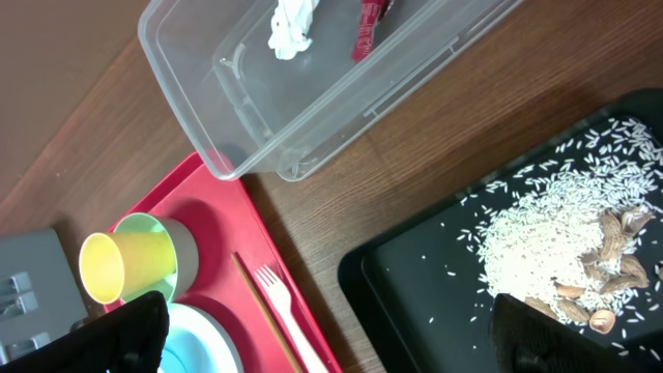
1. Guess how far point column 183, row 309 is from the lens.
About 39.9 cm
2. What distance separates point column 204, row 182 from the camera?
About 40.8 cm
3. depth of point column 198, row 285
About 41.5 cm
